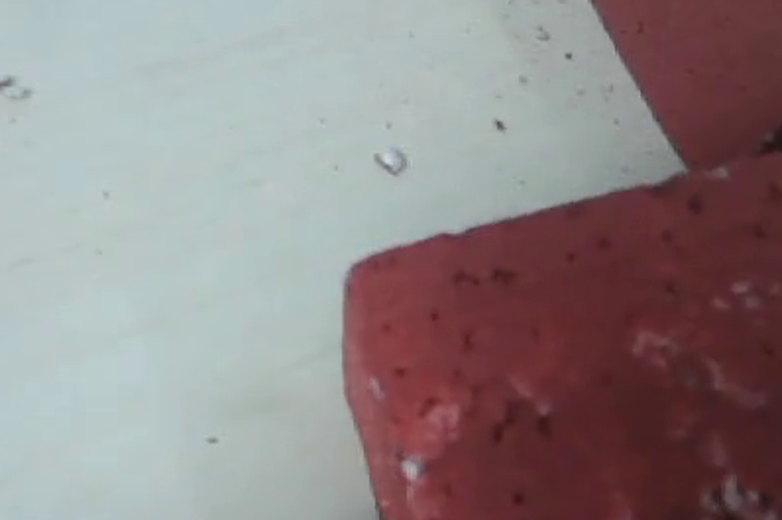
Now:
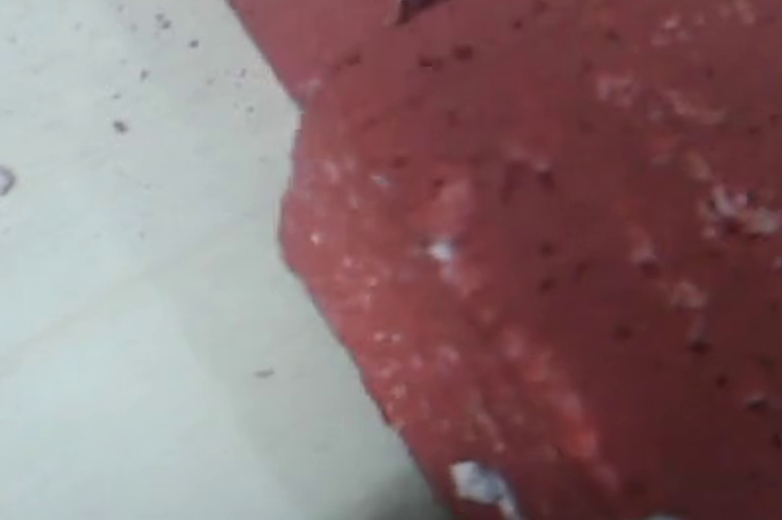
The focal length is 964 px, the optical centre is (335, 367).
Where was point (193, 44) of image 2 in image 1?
[568, 56]
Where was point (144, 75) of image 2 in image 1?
[523, 81]
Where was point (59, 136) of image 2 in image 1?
[447, 127]
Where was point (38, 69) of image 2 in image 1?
[431, 65]
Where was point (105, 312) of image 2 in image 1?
hidden
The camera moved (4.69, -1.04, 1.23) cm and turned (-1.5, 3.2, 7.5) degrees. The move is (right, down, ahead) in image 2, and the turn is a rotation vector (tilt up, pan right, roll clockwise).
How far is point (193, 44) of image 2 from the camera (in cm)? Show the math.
Same point in image 1: (568, 56)
Lens distortion: small
With the camera's turn undone = (568, 56) rotated by (1.5, -3.2, -7.5) degrees = (470, 7)
Shift in x = 470 - 193 = 277 px
Pixels from centre = 470 - 335 = 135 px
Depth = (focal length * move right - pixels from centre * move ahead) / shift = (964 * 4.69 - 135 * 1.23) / 277 = (4521.16 - 166.05) / 277 = 4355.11 / 277 = 15.7 cm
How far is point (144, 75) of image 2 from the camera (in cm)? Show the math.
Same point in image 1: (523, 81)
Lens distortion: small
With the camera's turn undone = (523, 81) rotated by (1.5, -3.2, -7.5) degrees = (429, 37)
Shift in x = 429 - 144 = 285 px
Pixels from centre = 429 - 335 = 94 px
Depth = (focal length * move right - pixels from centre * move ahead) / shift = (964 * 4.69 - 94 * 1.23) / 285 = (4521.16 - 115.62) / 285 = 4405.54 / 285 = 15.5 cm
